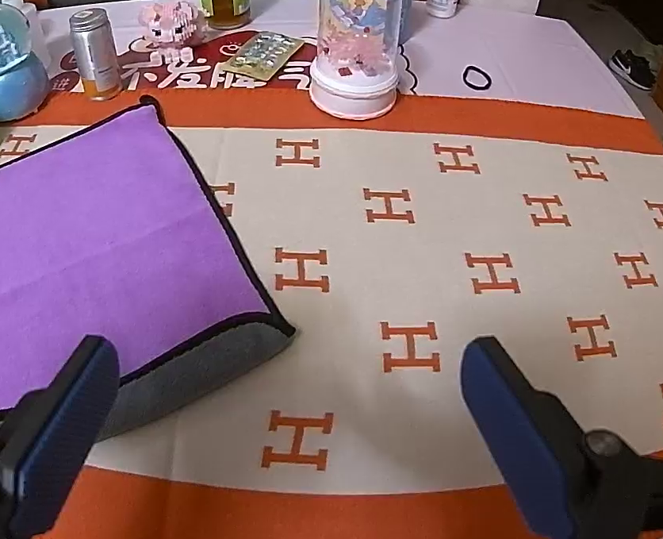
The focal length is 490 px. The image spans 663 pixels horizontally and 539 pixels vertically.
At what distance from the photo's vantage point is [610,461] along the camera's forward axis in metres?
0.078

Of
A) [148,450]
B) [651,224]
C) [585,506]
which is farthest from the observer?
[651,224]

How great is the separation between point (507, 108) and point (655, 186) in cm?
22.5

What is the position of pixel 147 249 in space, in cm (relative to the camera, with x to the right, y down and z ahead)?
(-16.5, -1.5, 41.7)

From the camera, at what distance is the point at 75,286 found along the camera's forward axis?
1.276 feet

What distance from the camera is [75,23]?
0.460 meters

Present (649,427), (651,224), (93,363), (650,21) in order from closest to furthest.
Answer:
(93,363)
(649,427)
(651,224)
(650,21)

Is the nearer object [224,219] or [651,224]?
[224,219]

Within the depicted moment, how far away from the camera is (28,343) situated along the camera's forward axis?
1.159 feet

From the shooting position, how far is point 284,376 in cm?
36.8

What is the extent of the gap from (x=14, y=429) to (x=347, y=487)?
28.2 centimetres

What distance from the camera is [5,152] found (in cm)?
48.3

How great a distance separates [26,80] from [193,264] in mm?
350

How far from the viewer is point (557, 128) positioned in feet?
1.839

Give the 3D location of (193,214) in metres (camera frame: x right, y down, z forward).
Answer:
(-0.129, -0.050, 0.443)

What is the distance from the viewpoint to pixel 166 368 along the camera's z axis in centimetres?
34.1

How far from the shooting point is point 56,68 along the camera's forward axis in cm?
58.6

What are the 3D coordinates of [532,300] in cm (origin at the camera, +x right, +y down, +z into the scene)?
(18.4, 3.2, 41.8)

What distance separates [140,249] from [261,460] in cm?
21.6

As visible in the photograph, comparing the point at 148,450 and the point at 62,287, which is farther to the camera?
the point at 62,287

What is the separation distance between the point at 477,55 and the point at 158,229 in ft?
1.709

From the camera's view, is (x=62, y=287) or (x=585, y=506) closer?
(x=585, y=506)

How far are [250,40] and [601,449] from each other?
0.688m
